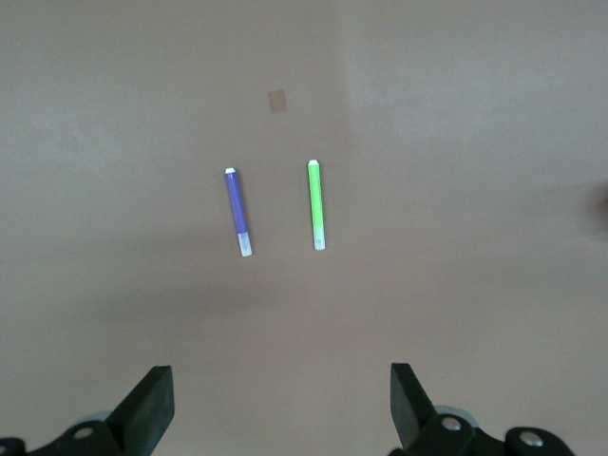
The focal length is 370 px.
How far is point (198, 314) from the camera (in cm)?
58.4
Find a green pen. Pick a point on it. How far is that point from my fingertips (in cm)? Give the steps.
Where the fingertips would meet: pixel (283, 371), depth ≈ 16.4 cm
Green pen: pixel (313, 165), depth ≈ 53.3 cm
Ahead = object depth - fingertip depth = 53.3 - 16.4 = 36.9 cm
Right of the fingertips ≈ 2.0 cm
Down from the fingertips ≈ -15.8 cm
Total distance = √(ahead² + right² + down²) = √(36.9² + 2.0² + (-15.8)²) = 40.2 cm
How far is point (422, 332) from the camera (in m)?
0.58
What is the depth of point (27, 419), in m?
0.62
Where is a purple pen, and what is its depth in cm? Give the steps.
Pixel: (233, 184)
Opposite edges: (230, 169), (247, 255)
Span in pixels = √((247 - 230)² + (255 - 169)²) = 88 px
Actual span ≈ 13.3 cm
Depth = focal length × actual span / span in pixels = 370 × 13.3 / 88 = 55.9 cm
